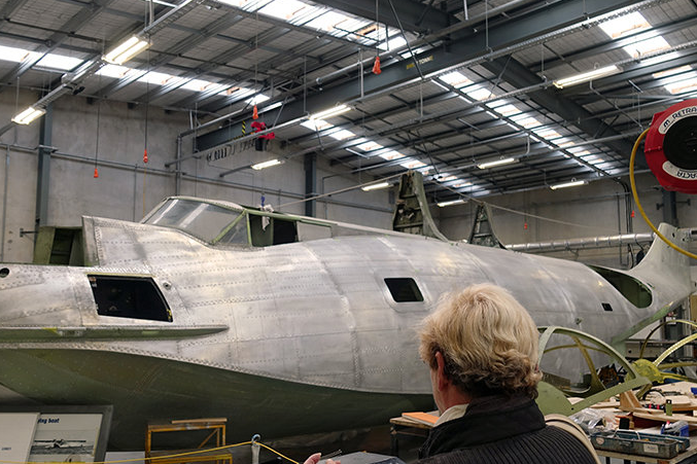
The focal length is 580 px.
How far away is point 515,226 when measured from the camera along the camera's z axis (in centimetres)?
3135

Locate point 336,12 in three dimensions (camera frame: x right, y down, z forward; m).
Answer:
(-0.29, -5.21, 14.01)

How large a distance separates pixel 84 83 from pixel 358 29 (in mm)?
9502

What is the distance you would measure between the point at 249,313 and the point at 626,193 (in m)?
25.8

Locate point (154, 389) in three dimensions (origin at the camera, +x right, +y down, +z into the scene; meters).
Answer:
(-1.88, 1.53, 5.63)

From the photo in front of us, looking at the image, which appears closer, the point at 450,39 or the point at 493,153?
the point at 450,39

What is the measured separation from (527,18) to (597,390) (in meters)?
9.28

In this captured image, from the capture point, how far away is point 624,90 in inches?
759

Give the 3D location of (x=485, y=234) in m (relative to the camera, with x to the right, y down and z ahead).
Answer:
(3.25, 0.05, 13.81)

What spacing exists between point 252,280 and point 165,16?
7900 millimetres

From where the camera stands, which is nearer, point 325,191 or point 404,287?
point 404,287

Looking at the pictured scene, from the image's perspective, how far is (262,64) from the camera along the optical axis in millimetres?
17790

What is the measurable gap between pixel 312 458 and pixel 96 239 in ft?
14.8

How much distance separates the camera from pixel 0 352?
16.3 feet

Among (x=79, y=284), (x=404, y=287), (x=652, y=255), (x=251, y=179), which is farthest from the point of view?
(x=251, y=179)

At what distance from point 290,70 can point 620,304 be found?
39.3 ft

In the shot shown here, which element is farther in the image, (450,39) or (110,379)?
(450,39)

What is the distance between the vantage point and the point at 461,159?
87.0ft

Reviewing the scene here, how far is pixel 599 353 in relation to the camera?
10512 millimetres

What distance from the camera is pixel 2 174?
1837cm

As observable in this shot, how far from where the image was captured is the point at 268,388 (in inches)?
241

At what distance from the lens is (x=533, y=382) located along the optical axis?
69.8 inches

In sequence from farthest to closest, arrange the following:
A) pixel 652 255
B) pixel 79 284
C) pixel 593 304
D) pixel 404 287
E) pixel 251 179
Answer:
pixel 251 179 → pixel 652 255 → pixel 593 304 → pixel 404 287 → pixel 79 284
